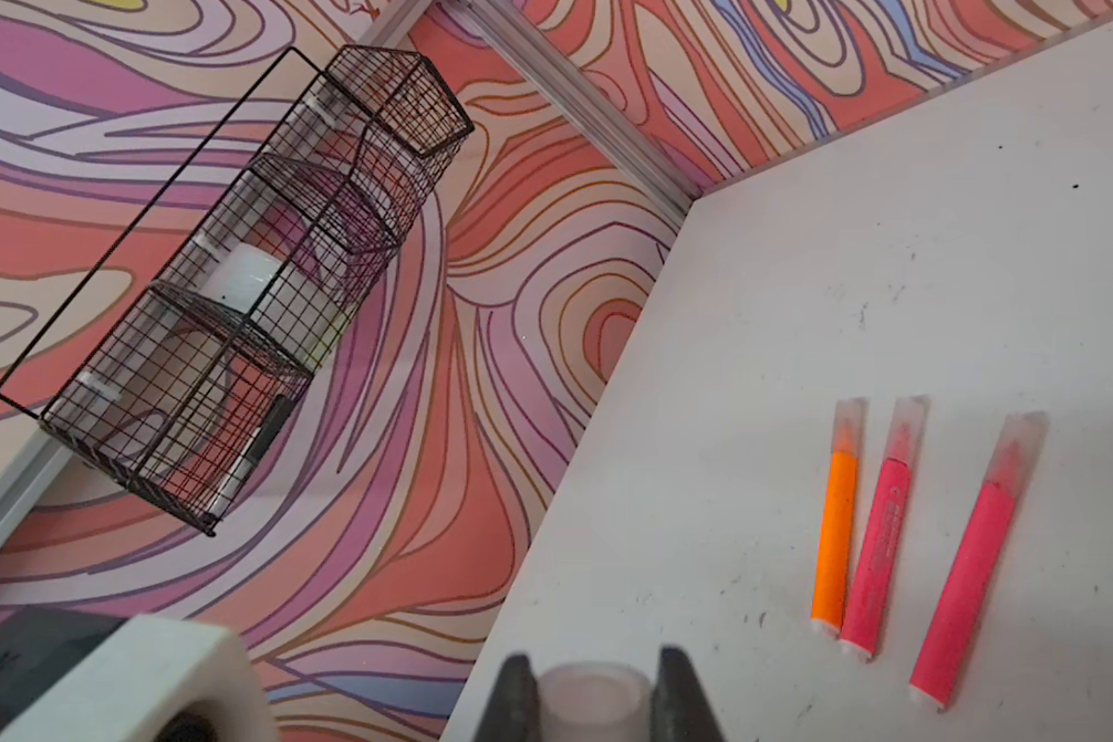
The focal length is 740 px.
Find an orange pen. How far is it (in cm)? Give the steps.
Pixel: (830, 586)
Edges: (825, 633), (850, 399)
Apparent size = √((850 − 825)² + (633 − 399)²) = 235 px
True size ≈ 13.5 cm
Distance from the camera = focal length × true size ÷ apparent size = 740 × 13.5 ÷ 235 = 42.5 cm
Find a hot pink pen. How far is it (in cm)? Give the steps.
Pixel: (896, 476)
Edges: (856, 655), (912, 397)
Apparent size = √((912 − 856)² + (655 − 397)²) = 264 px
True size ≈ 13.8 cm
Distance from the camera = focal length × true size ÷ apparent size = 740 × 13.8 ÷ 264 = 38.7 cm
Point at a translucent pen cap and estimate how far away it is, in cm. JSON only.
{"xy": [911, 411], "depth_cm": 42.7}
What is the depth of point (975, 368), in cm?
41.9
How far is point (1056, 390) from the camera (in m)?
0.373
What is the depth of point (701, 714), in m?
0.077
